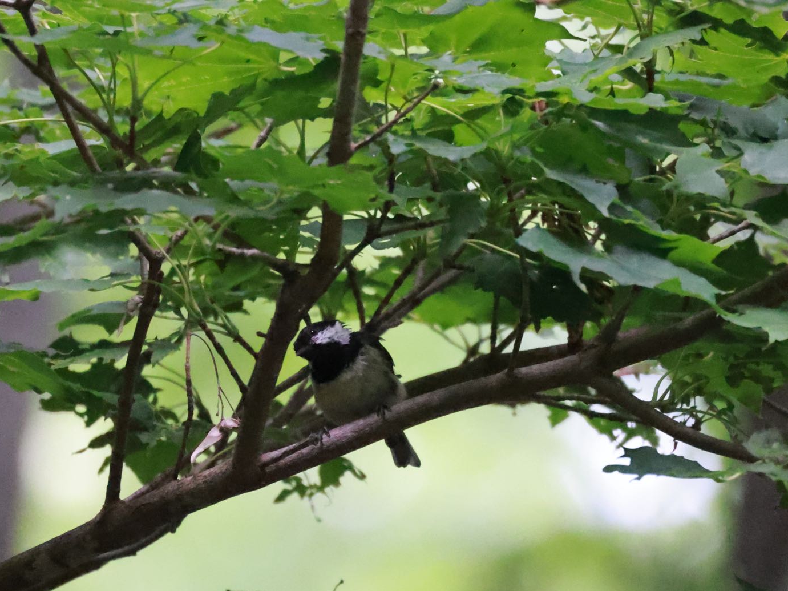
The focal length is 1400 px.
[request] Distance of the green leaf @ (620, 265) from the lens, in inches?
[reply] 31.7
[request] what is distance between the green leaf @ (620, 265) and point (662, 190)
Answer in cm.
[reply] 9.6
